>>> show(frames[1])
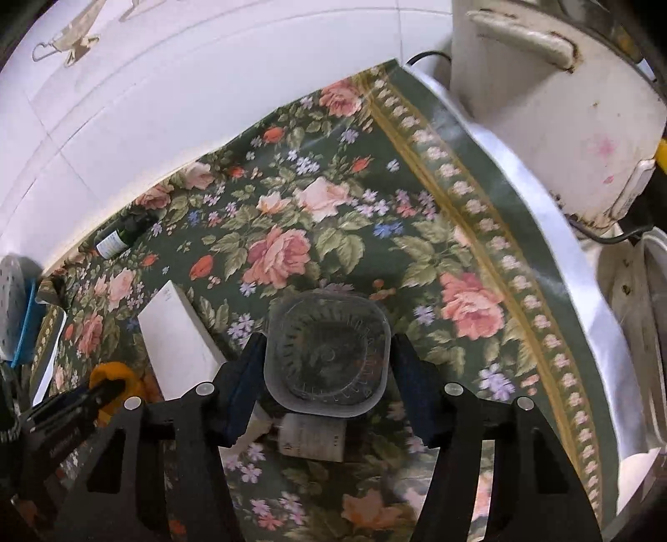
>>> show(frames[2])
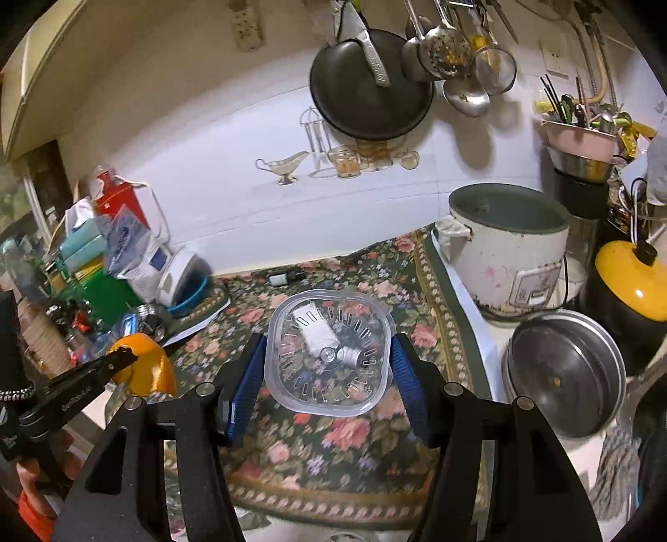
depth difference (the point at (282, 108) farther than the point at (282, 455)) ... 16 cm
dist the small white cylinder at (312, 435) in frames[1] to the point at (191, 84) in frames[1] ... 36 cm
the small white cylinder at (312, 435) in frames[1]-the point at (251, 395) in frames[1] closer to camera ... The point at (251, 395) in frames[1]
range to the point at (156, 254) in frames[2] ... 61 cm
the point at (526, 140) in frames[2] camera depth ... 40 cm
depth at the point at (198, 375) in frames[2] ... 46 cm
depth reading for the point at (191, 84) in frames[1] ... 20 cm
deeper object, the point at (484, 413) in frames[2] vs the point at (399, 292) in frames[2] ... The point at (399, 292) in frames[2]
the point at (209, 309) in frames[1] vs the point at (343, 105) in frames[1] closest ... The point at (209, 309) in frames[1]
